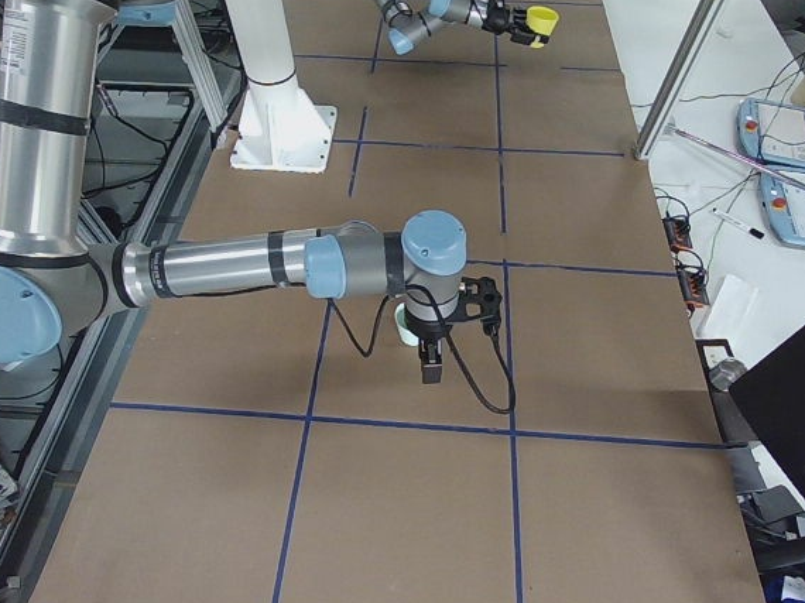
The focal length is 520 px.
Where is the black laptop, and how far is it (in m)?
(804, 396), 0.823 m
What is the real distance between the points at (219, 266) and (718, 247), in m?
1.282
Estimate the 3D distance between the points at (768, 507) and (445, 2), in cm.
134.0
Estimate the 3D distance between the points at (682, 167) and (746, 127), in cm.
26.8
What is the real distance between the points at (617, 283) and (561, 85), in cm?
74.9
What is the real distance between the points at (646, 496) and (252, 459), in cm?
72.4
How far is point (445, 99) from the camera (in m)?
1.594
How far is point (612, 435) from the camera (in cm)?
100.5
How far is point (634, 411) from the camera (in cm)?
103.2
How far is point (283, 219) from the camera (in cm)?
131.3
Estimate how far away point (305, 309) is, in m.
1.163
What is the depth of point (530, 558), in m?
0.885
